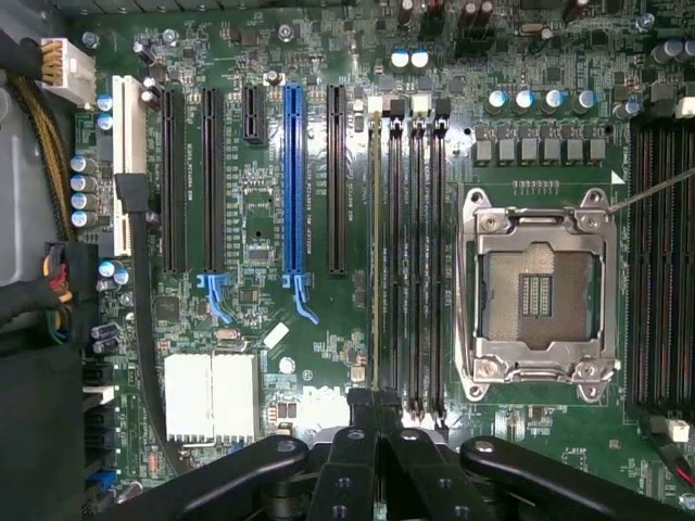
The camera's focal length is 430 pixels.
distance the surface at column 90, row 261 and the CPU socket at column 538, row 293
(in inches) Between the surface at column 90, row 261 and the CPU socket at column 538, row 293, the distance is 8.6 in.
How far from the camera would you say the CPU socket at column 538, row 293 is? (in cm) The distance between the lens and the CPU socket at column 538, row 293 is 20.3 cm.
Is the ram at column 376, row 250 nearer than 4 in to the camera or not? no
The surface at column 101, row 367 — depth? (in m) From where the picture was taken, the surface at column 101, row 367 is about 0.215 m away.
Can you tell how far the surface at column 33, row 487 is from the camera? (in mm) The camera sees the surface at column 33, row 487 at a depth of 169 mm.
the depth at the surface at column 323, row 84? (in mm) The z-distance from the camera to the surface at column 323, row 84 is 210 mm.
